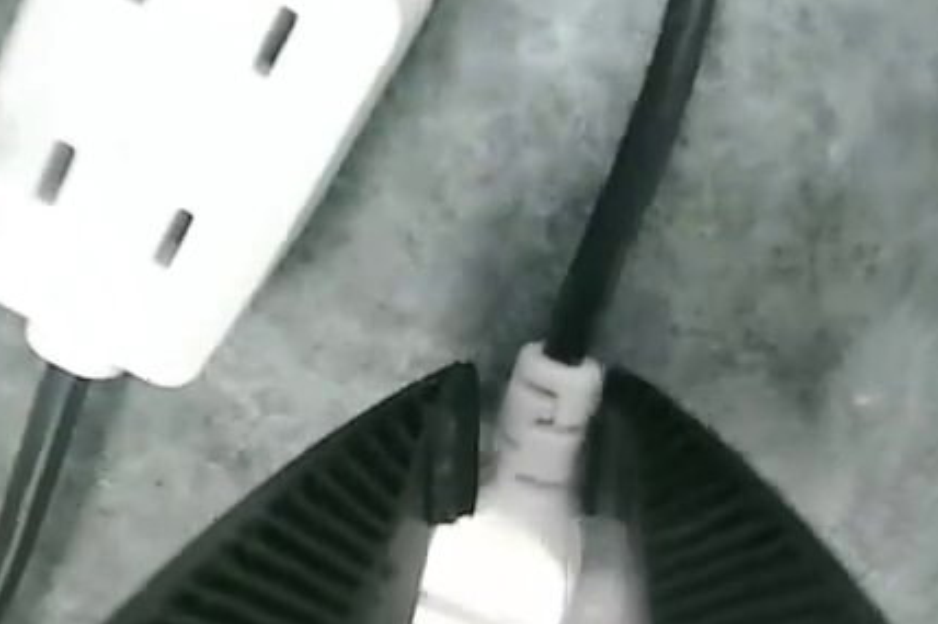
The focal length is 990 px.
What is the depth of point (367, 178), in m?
0.120
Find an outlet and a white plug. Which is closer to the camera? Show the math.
Outlet: pixel (169, 90), depth ≈ 10.0 cm
White plug: pixel (494, 581), depth ≈ 12.5 cm
Compare the depths: 10.0 < 12.5
Answer: outlet
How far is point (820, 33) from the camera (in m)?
0.113
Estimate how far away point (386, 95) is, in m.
0.116
